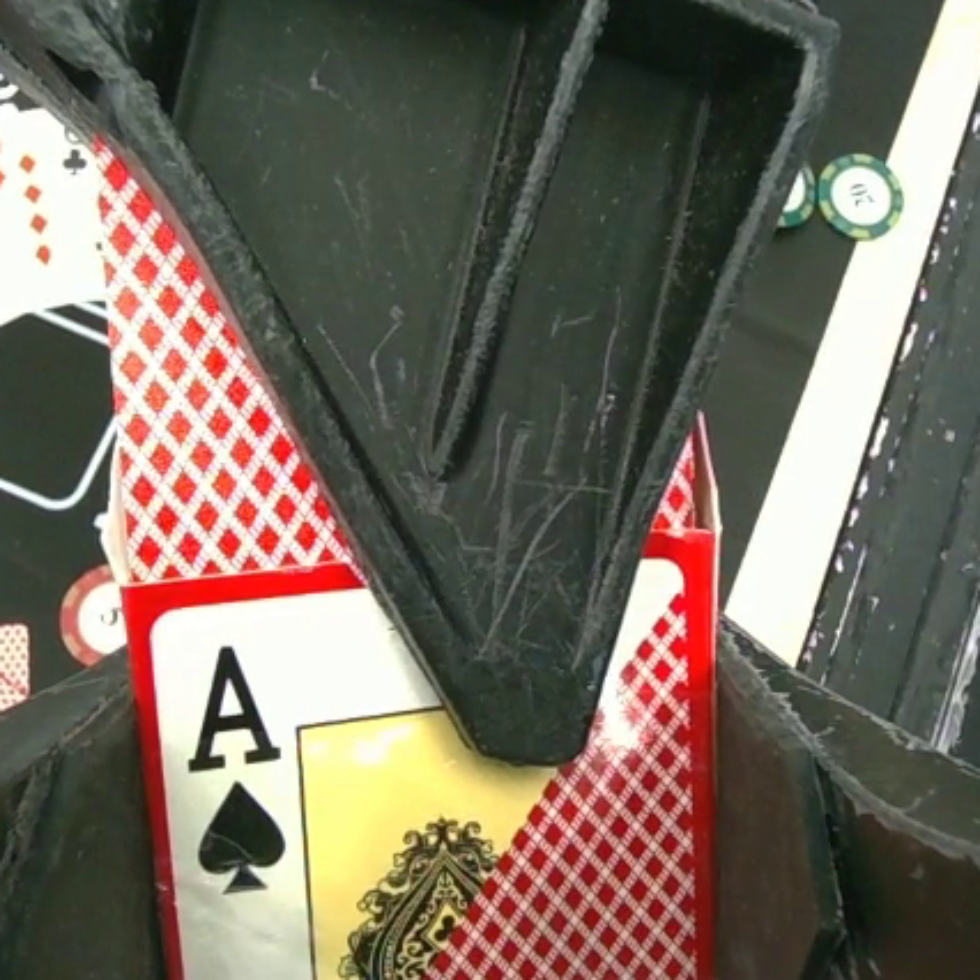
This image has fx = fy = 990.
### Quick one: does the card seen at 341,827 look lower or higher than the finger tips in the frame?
In the frame, the card seen at 341,827 appears lower than the finger tips.

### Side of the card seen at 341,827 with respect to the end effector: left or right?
Left, judging by the image.

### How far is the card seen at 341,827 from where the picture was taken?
It's roughly 108 mm from the lens.

